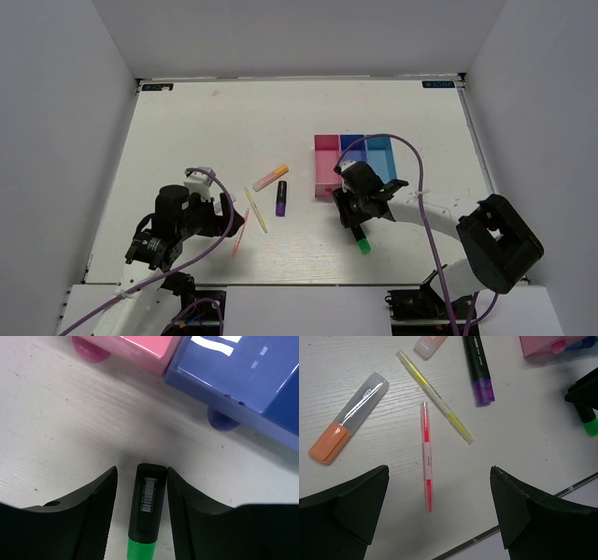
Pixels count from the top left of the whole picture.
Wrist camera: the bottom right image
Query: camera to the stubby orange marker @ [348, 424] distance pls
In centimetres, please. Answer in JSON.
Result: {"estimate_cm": 19.9}
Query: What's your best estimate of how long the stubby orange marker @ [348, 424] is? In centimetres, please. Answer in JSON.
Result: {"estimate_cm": 11.7}
